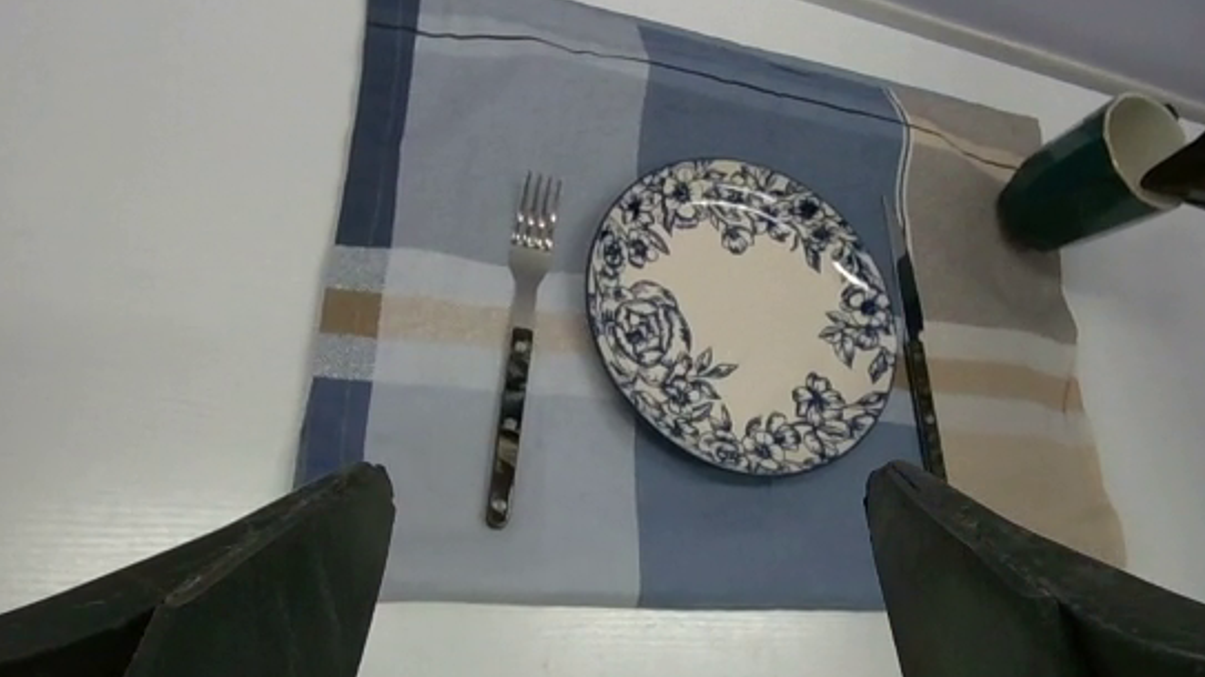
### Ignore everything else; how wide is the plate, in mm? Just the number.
214

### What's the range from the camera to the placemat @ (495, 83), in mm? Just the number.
547

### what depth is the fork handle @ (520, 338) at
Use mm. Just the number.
500

